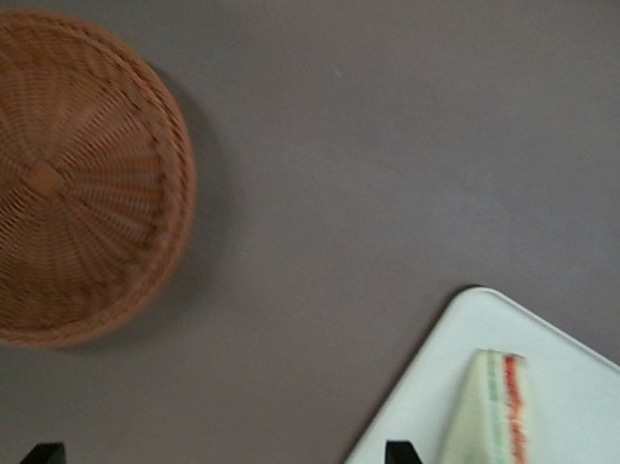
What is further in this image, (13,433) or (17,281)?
(13,433)

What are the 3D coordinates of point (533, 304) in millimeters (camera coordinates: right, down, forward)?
(221, 72, 550)

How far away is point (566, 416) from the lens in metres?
0.56

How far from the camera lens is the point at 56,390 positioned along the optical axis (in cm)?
54.5

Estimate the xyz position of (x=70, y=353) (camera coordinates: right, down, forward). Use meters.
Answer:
(-0.235, 0.120, 0.542)

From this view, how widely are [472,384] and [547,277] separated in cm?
12.9

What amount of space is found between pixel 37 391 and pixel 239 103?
1.138ft

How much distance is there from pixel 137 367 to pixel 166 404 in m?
0.05

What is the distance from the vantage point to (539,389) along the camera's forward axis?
1.832ft

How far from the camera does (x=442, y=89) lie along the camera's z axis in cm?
52.7

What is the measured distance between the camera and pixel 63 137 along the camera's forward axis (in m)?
0.50

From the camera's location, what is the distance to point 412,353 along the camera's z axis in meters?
0.55

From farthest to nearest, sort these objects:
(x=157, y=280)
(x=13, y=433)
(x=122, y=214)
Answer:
(x=13, y=433), (x=122, y=214), (x=157, y=280)

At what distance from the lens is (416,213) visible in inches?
21.18

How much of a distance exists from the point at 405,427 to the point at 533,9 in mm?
425

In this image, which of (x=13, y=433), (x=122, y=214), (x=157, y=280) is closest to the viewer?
(x=157, y=280)

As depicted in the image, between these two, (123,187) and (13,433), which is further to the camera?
(13,433)

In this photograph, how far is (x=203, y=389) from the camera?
0.55m

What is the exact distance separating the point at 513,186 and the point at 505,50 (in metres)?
0.13

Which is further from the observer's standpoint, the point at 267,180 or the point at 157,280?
the point at 267,180

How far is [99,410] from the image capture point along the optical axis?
548 mm

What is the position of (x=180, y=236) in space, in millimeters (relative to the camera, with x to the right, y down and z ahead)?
(-112, 4, 477)

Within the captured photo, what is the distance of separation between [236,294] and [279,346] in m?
0.07
